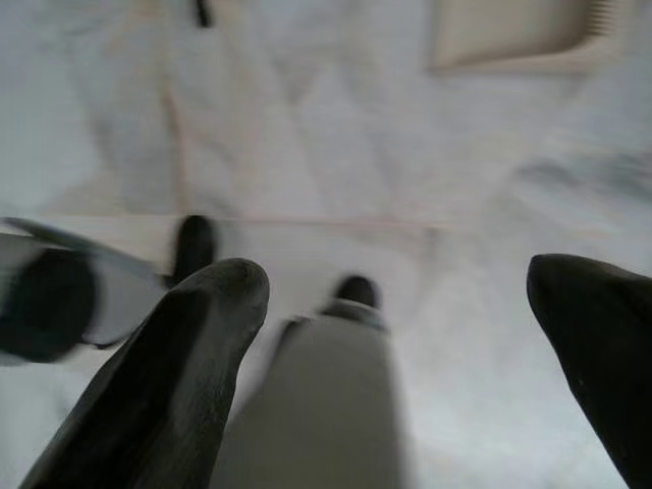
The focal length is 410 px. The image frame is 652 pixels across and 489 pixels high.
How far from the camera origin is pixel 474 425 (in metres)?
0.62

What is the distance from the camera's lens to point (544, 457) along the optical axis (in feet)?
2.01

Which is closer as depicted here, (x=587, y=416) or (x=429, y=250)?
(x=587, y=416)

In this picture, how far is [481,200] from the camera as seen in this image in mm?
611

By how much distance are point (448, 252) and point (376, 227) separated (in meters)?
0.12

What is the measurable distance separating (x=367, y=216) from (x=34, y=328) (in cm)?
45.4

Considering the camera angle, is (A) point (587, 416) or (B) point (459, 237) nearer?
(A) point (587, 416)

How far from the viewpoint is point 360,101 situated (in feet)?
2.04

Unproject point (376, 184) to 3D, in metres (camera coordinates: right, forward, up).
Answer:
(0.076, 0.625, 0.089)

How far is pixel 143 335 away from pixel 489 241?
0.61 meters

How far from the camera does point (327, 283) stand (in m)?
0.64

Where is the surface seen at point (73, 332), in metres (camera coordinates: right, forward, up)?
(-0.176, 0.284, -0.062)

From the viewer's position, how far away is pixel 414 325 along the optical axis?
62.7cm

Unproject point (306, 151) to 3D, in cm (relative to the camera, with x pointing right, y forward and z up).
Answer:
(-3.2, 63.1, 14.2)

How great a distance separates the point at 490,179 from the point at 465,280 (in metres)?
0.16

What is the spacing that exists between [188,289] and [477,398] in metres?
0.64

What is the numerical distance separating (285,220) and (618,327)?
1.915 ft

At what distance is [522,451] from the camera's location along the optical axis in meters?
0.62

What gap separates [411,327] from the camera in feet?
2.06

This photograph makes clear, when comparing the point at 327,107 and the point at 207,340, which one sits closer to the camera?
the point at 207,340

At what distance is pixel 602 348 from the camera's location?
0.07 m
